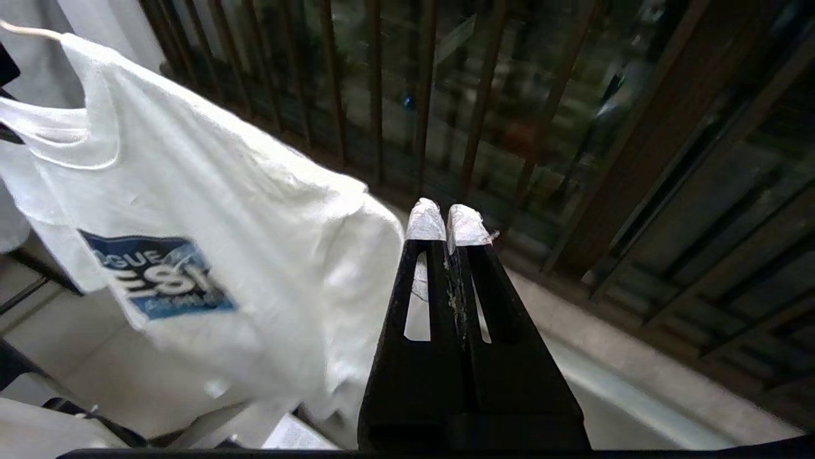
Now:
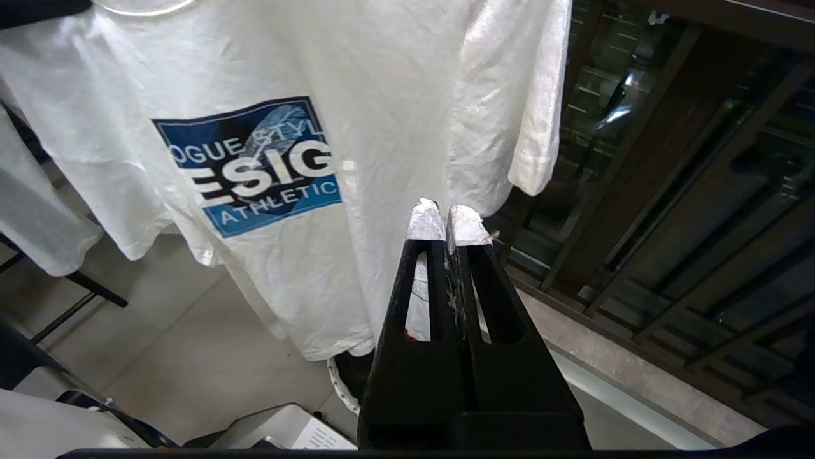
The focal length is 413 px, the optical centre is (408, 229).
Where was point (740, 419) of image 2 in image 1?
[760, 414]
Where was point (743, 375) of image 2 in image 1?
[762, 366]
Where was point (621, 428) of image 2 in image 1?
[626, 427]
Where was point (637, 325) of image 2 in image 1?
[645, 313]
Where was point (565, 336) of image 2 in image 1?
[569, 325]
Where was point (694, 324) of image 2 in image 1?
[710, 310]
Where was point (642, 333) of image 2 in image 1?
[651, 322]
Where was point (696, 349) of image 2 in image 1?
[709, 338]
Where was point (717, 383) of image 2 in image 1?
[733, 375]
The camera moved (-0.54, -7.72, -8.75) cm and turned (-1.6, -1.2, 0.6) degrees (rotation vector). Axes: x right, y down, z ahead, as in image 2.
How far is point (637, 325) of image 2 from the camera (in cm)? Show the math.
Same point in image 1: (645, 313)
Lens distortion: small
Corrected for the turn = (645, 313) rotated by (1.6, 1.2, -0.6) degrees = (656, 299)
Shift in y = 299 − 325 = -26 px
Pixels from centre = 299 − 229 = 70 px
Depth = (focal length × move down − pixels from centre × move ahead) ÷ shift = (413 × (-7.72) − 70 × (-8.75)) ÷ (-26) = (-3188.36 − (-612.5)) ÷ (-26) = -2575.86 ÷ (-26) = 99.1 cm
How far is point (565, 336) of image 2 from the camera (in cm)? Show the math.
Same point in image 1: (569, 325)
Lens distortion: small
Corrected for the turn = (569, 325) rotated by (1.6, 1.2, -0.6) degrees = (579, 312)
Shift in y = 312 − 336 = -24 px
Pixels from centre = 312 − 229 = 83 px
Depth = (focal length × move down − pixels from centre × move ahead) ÷ shift = (413 × (-7.72) − 83 × (-8.75)) ÷ (-24) = (-3188.36 − (-726.25)) ÷ (-24) = -2462.11 ÷ (-24) = 102.6 cm
